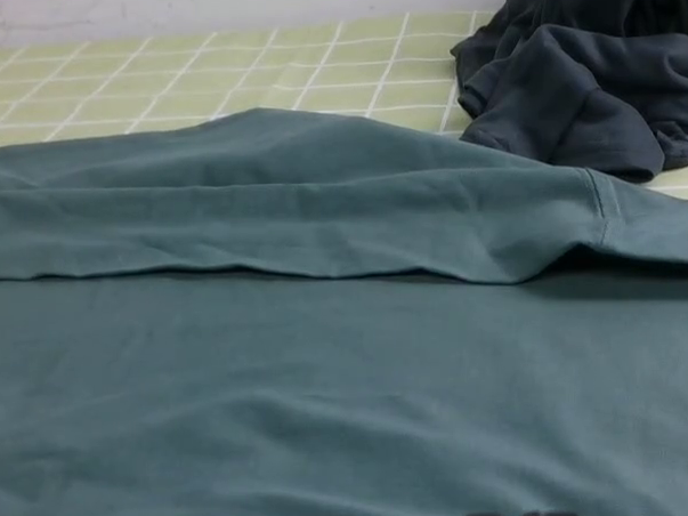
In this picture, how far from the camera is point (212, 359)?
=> 0.400 metres
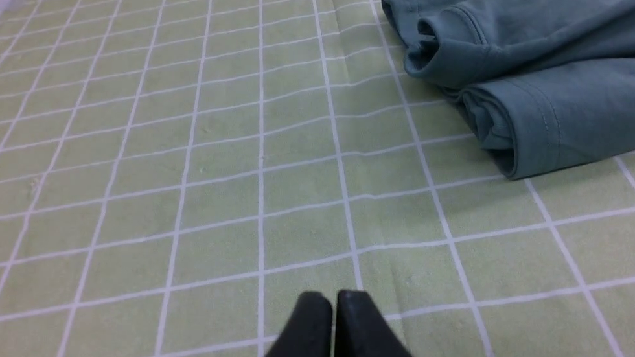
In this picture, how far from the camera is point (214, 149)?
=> 0.370 metres
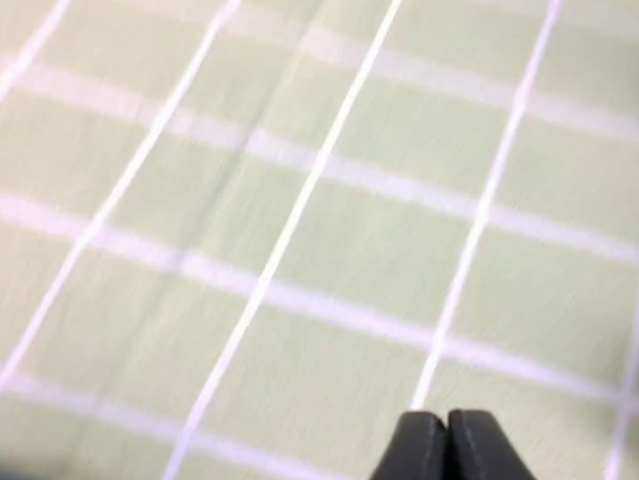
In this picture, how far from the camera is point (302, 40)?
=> 0.250 metres
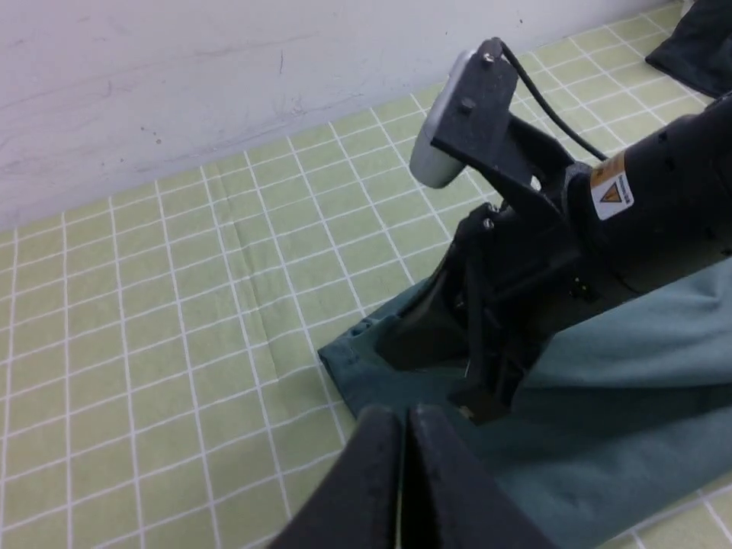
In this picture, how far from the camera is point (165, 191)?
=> 0.705 metres
